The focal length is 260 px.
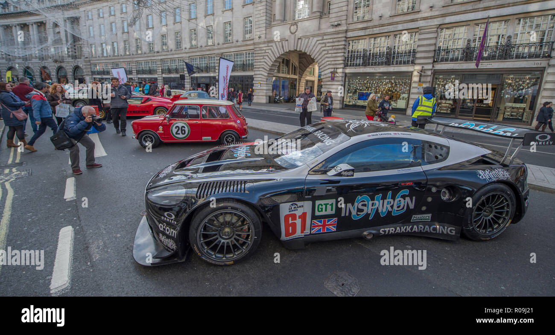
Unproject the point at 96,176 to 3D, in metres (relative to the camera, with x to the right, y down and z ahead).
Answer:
(-3.79, 0.19, 5.42)

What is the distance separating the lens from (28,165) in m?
6.02

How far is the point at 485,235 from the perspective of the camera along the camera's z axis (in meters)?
3.26

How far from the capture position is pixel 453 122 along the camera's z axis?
160 inches

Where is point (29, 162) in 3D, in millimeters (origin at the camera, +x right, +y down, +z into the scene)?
(-5986, -124, 6254)

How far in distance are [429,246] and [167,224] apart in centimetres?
305

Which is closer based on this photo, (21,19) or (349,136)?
(349,136)

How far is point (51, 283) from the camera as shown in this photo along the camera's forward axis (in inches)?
95.3

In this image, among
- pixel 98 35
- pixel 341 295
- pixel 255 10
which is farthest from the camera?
pixel 98 35

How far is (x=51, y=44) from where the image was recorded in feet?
164

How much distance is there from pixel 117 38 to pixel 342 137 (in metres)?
58.1

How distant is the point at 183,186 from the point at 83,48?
223 ft

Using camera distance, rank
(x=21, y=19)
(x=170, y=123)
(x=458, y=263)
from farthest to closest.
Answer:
1. (x=21, y=19)
2. (x=170, y=123)
3. (x=458, y=263)

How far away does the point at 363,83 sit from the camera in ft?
77.8

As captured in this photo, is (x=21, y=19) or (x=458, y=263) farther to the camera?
(x=21, y=19)

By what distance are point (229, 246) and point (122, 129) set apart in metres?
8.65

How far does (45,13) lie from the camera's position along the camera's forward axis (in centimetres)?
2002

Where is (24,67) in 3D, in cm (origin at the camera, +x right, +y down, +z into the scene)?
(-5904, -2342, 6053)

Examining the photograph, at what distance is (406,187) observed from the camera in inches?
114

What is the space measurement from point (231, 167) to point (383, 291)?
203cm

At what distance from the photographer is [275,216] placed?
271cm

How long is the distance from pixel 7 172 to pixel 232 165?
18.6 ft
